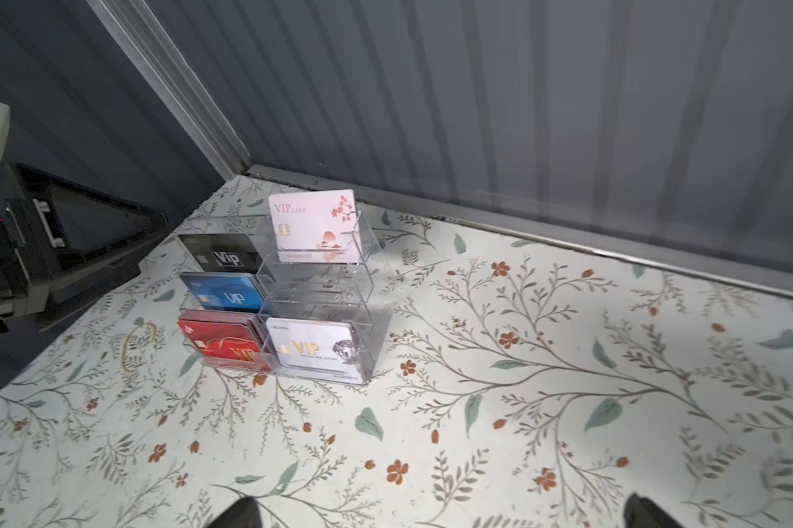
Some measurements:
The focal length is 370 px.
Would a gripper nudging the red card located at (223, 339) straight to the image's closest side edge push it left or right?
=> left
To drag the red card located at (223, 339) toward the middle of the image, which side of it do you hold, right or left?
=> right
